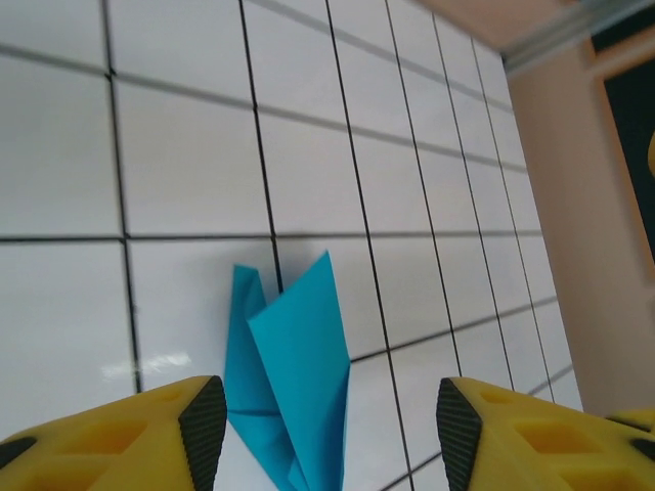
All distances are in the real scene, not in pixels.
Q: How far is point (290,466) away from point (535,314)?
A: 426 mm
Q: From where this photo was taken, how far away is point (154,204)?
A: 239 mm
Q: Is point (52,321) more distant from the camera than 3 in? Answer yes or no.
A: yes
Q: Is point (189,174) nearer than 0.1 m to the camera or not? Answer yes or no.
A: no
